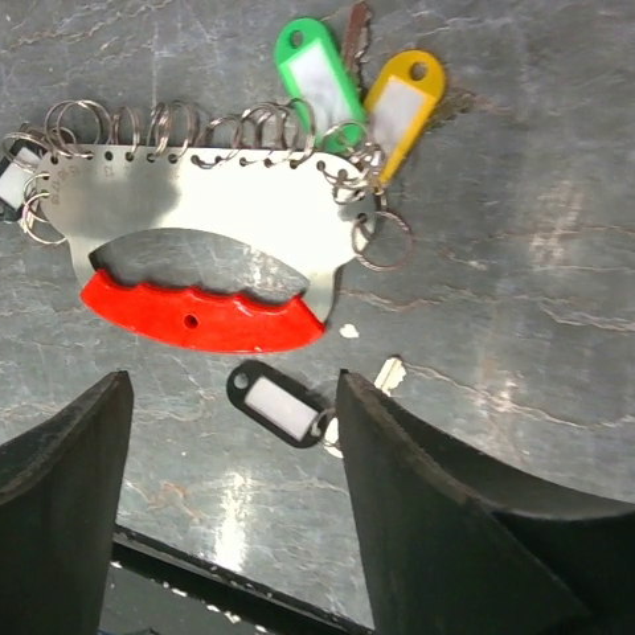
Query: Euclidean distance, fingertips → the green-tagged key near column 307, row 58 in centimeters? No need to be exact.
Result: Approx. 12 centimetres.
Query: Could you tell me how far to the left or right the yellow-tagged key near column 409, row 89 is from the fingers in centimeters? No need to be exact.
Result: 6 centimetres right.
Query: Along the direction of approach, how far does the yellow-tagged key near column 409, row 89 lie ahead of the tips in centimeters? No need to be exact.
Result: Approx. 10 centimetres.
